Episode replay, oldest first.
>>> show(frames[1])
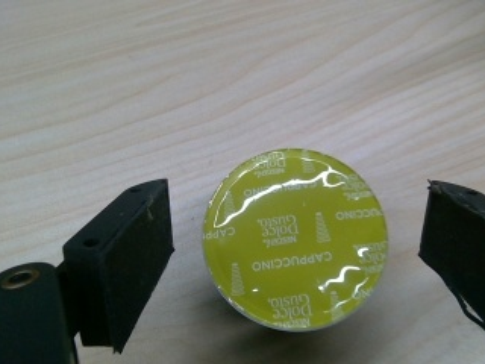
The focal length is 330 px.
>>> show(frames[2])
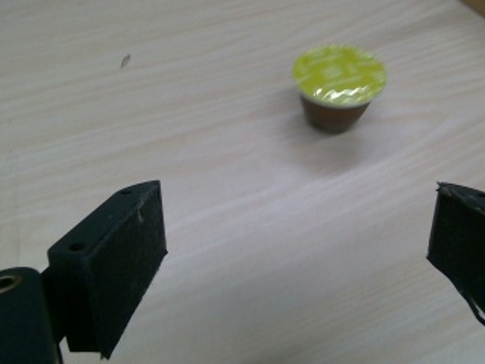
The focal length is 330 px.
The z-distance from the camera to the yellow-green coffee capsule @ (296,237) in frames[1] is 0.091m.
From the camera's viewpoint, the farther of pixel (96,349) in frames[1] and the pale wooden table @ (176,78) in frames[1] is the pale wooden table @ (176,78) in frames[1].
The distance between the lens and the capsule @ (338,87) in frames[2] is 0.175m.
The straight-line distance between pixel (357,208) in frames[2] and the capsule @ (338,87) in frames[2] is 0.067m.
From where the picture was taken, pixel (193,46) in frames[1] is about 0.187m away.
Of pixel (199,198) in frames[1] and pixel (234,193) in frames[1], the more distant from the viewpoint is pixel (199,198) in frames[1].
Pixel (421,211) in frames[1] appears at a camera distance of 0.132m.
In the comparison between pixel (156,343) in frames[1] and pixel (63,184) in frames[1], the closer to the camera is pixel (156,343) in frames[1].
